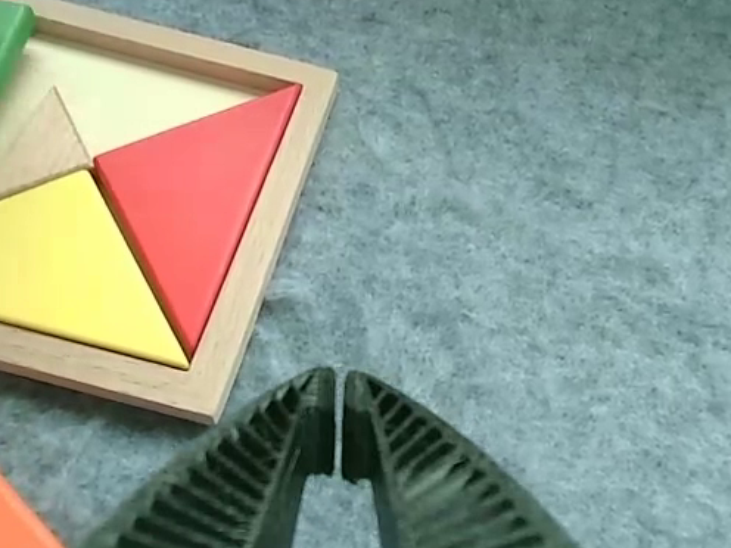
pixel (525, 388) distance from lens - 18.4 cm.
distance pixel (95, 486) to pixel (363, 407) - 8.5 cm.
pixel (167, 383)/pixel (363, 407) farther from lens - Pixel (167, 383).
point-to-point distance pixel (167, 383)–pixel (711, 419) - 14.7 cm.
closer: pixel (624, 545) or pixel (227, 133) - Pixel (624, 545).
